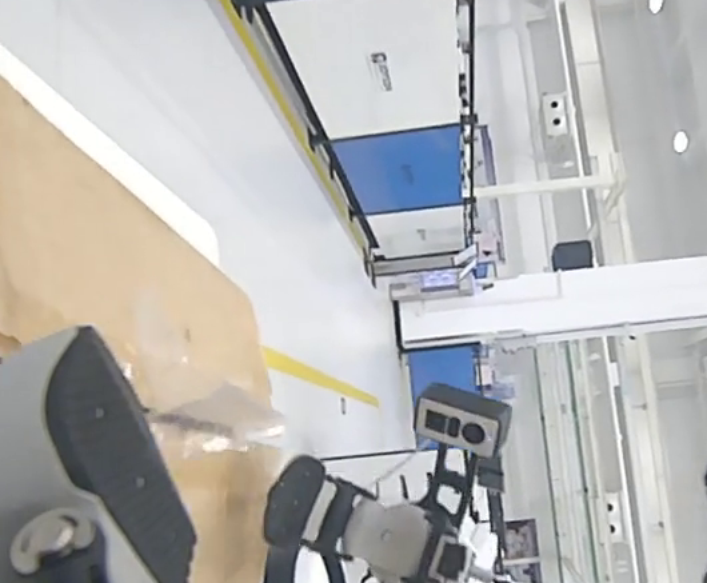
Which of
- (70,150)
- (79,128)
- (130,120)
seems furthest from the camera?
(130,120)

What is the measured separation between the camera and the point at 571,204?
263.66 inches

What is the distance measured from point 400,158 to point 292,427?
2095 mm

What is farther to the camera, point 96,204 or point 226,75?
point 226,75

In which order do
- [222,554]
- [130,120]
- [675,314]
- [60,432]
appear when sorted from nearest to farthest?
[60,432], [222,554], [130,120], [675,314]

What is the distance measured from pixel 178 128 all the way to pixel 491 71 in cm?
511.5

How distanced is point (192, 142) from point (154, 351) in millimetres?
2288

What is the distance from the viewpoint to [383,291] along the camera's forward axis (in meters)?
6.40

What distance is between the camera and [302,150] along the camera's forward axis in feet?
13.18

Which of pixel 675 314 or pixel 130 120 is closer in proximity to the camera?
pixel 130 120

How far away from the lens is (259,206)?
315.5cm

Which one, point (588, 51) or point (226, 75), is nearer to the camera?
point (226, 75)

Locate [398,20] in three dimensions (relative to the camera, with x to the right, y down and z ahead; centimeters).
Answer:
(22.0, -131.1, 317.7)

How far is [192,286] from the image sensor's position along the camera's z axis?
0.41m

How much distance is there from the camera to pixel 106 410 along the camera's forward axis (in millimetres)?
105

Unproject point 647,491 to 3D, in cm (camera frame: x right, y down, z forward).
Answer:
(324.1, 221.2, 657.8)

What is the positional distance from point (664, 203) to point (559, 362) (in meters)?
2.10

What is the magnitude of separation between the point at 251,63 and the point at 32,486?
10.908ft

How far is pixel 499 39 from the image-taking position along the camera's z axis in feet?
22.17

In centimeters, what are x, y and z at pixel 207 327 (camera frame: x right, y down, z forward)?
(-9.3, 2.4, 42.2)

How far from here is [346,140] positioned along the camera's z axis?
4.22 metres

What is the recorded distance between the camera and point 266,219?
3250 millimetres

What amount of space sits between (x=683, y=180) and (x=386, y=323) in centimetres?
344.5
